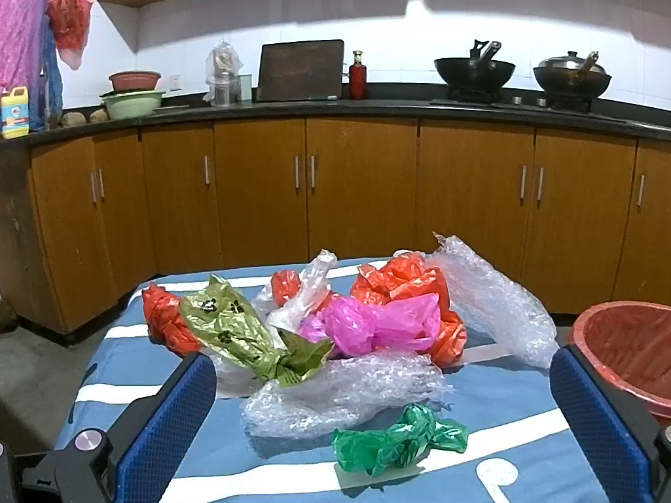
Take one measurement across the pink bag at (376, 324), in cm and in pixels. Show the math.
Actual span ≈ 13.3 cm
Edges: (299, 328), (439, 322)
Apparent span = sqrt((439 - 299)^2 + (328 - 322)^2) = 140 px
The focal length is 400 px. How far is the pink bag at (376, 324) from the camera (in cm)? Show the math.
Depth = focal length * actual span / apparent span = 400 * 13.3 / 140 = 38.0 cm
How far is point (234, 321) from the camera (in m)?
0.36
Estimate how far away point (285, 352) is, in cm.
34.0
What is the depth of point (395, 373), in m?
0.32
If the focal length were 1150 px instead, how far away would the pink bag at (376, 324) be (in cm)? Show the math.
Depth = focal length * actual span / apparent span = 1150 * 13.3 / 140 = 109.2 cm
